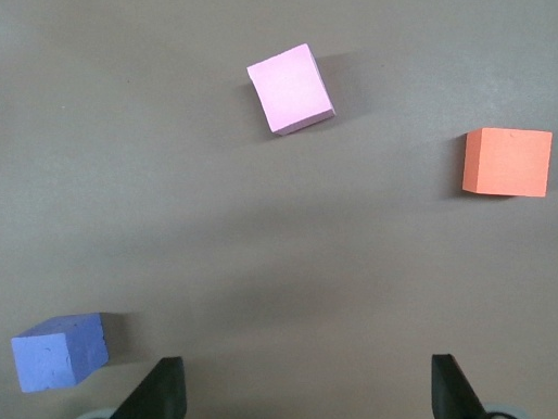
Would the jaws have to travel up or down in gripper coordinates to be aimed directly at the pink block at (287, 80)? up
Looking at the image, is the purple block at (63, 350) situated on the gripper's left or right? left
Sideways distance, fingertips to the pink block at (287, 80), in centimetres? left by 3.2
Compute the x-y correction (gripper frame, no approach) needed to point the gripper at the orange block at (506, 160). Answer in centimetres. right by 16.4, up by 7.8
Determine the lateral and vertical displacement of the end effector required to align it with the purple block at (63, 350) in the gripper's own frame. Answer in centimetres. left by 26.3, down by 11.3
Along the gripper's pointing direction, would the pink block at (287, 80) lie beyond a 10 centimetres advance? yes
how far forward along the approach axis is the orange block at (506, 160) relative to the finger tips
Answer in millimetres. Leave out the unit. 220
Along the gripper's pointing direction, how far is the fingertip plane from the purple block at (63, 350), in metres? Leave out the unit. 0.248
